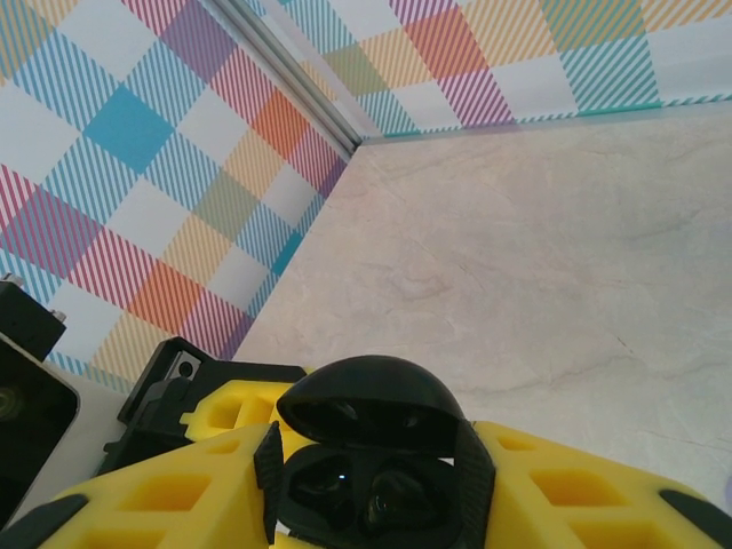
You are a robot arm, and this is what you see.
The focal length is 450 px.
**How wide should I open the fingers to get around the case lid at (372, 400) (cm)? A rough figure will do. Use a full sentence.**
The width across the case lid at (372, 400) works out to 2 centimetres.

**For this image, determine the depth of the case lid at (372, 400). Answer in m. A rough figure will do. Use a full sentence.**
Relative to the camera, the case lid at (372, 400) sits at a depth of 0.09 metres.

